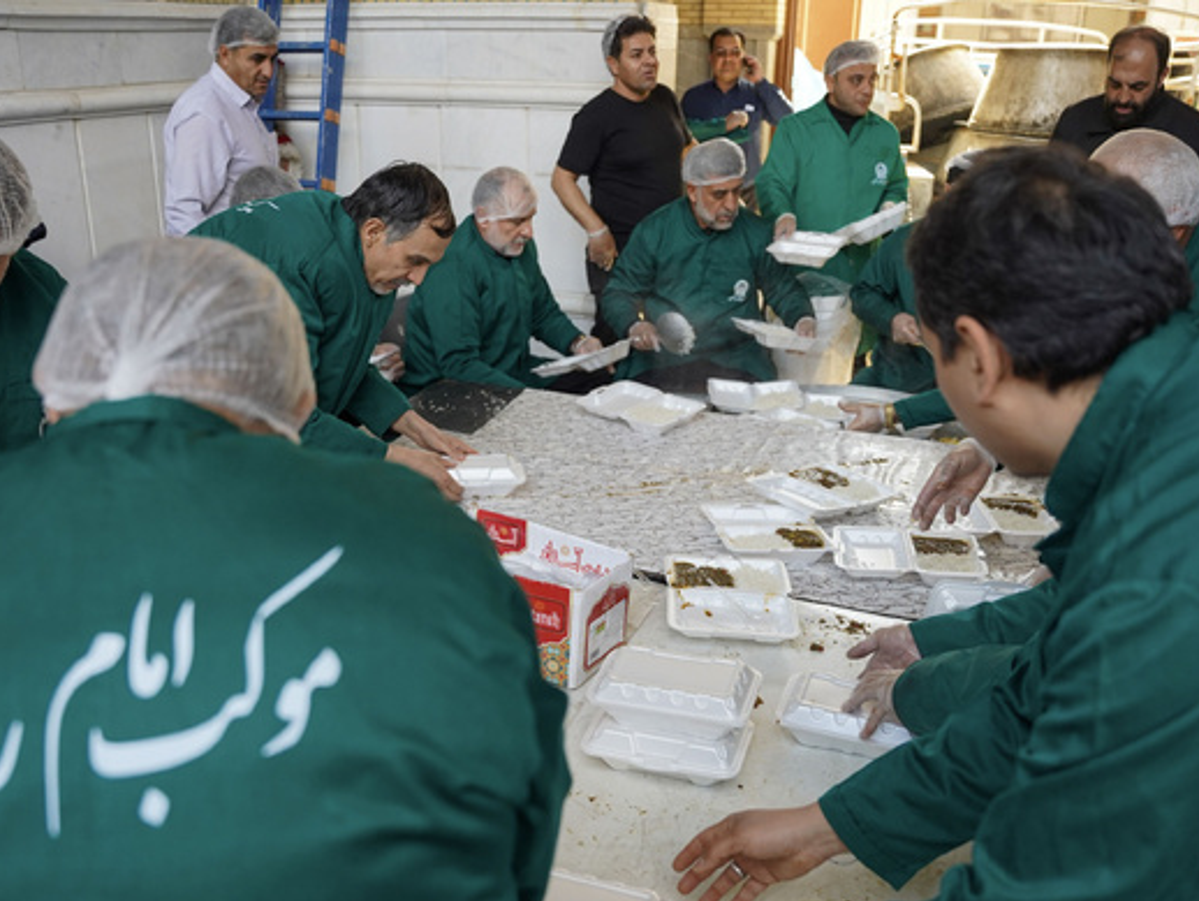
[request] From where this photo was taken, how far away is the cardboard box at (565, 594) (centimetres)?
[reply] Roughly 175.7 centimetres.
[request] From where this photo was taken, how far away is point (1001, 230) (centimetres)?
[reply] Roughly 116.1 centimetres.
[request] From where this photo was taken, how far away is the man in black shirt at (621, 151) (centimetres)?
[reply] Roughly 431.1 centimetres.
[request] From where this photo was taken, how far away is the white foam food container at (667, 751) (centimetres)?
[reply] Roughly 165.5 centimetres.
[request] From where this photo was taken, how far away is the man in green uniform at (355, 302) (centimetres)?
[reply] Roughly 253.0 centimetres.
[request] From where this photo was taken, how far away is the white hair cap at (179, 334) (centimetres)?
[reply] Roughly 111.9 centimetres.
